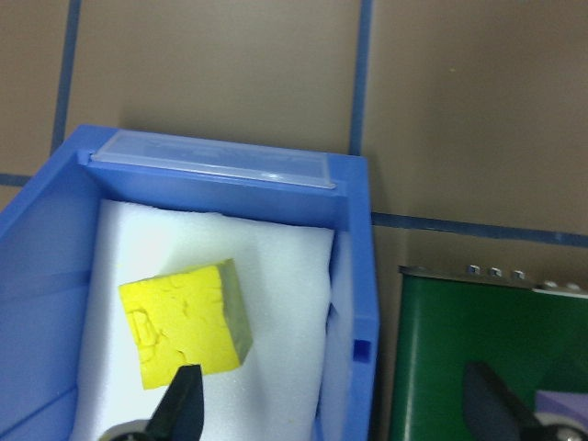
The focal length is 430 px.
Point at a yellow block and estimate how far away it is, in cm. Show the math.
Position in the image: (187, 323)
Edge pixels: (132, 338), (244, 311)
Size in the image = √((244 - 132)² + (338 - 311)²) = 115 px
True size ≈ 7.2 cm
Depth = focal length × true size / size in the image = 430 × 7.2 / 115 = 26.9 cm
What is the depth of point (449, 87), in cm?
34.2
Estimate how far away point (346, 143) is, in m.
0.342
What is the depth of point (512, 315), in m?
0.269
